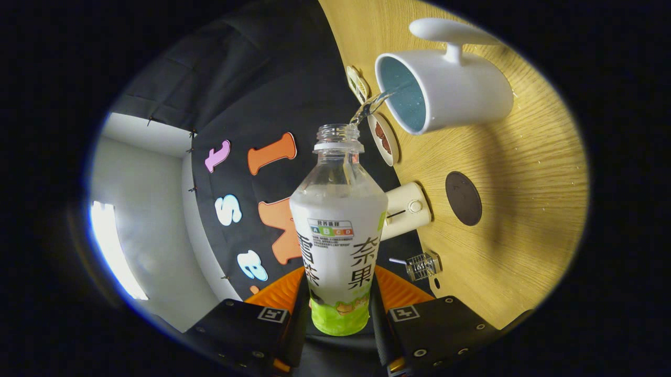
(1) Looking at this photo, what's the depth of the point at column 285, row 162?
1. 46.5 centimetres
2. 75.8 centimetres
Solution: 2
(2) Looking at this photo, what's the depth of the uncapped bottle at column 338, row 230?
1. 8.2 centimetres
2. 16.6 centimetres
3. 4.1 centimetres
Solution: 1
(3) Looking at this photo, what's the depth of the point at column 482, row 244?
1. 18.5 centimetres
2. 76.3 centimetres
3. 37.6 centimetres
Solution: 1
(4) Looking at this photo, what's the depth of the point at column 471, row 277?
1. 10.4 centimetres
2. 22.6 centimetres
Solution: 2
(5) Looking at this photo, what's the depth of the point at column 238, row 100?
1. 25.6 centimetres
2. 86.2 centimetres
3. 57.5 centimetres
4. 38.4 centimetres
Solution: 2
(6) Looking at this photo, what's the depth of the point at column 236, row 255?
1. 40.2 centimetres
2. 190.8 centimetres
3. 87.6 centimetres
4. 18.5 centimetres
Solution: 3
